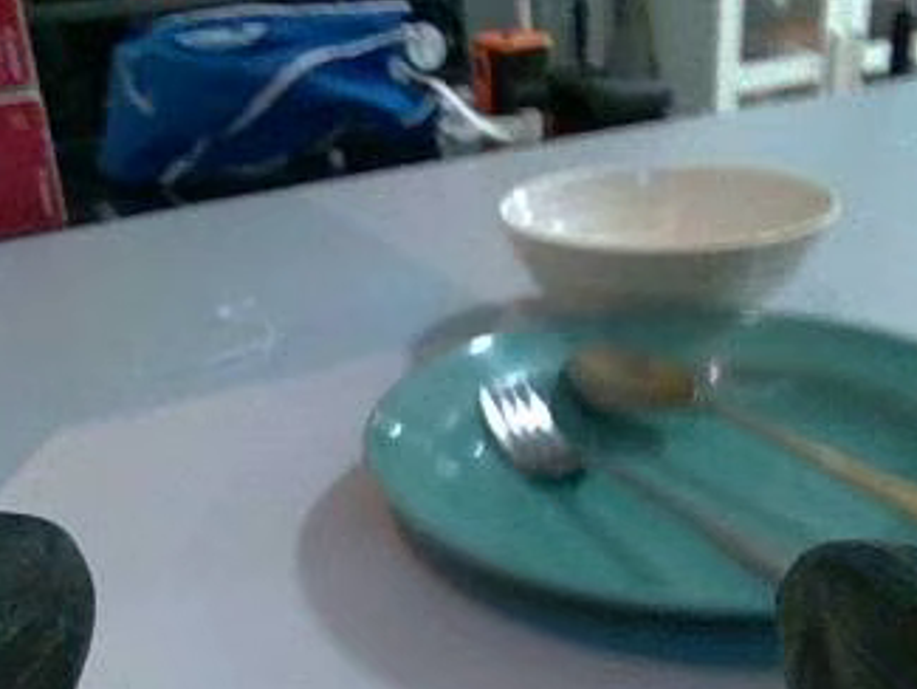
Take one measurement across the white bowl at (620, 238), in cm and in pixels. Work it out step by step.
True span ≈ 12.1 cm
Endpoints: (512, 238), (814, 238)
Span in pixels = 814 − 512 = 302 px
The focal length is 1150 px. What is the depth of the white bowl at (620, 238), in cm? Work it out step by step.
Distance = focal length × true span / span in pixels = 1150 × 12.1 / 302 = 46.1 cm
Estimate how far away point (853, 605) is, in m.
0.091
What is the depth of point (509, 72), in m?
0.992
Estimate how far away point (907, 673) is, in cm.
8.4
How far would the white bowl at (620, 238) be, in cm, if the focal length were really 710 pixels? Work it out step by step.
Distance = focal length × true span / span in pixels = 710 × 12.1 / 302 = 28.4 cm
